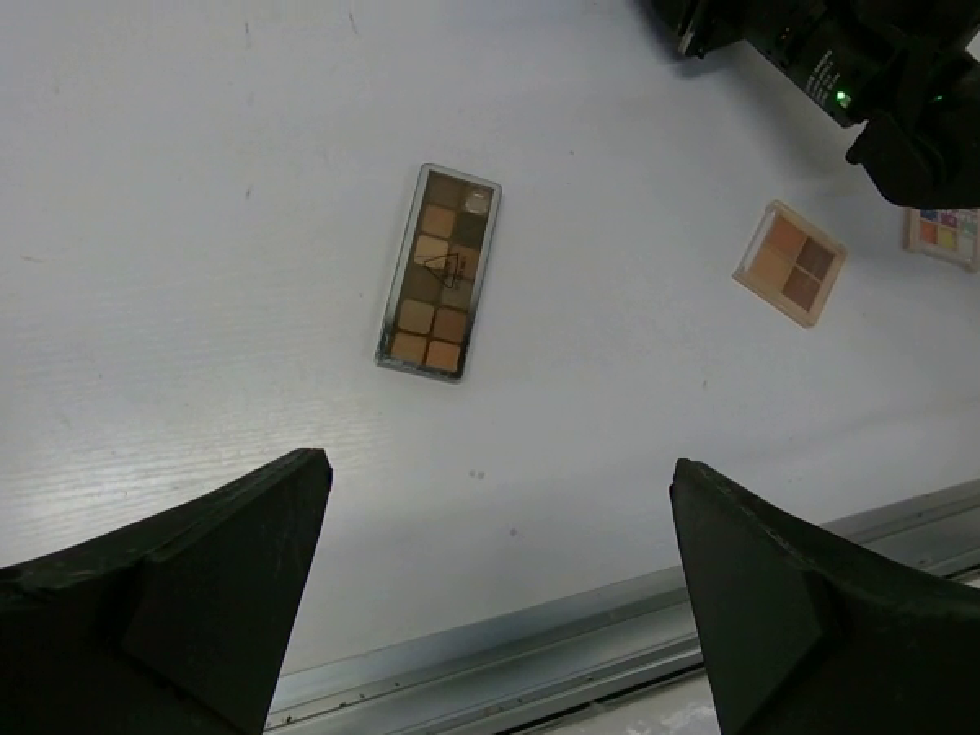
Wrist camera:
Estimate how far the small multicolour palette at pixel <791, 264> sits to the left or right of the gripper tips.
Right: 19.5 centimetres.
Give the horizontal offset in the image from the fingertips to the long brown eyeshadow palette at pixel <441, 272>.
Left: 4.4 centimetres.
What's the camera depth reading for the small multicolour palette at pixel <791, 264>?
45.3 centimetres.
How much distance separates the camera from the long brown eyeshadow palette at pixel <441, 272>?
38.5 centimetres.
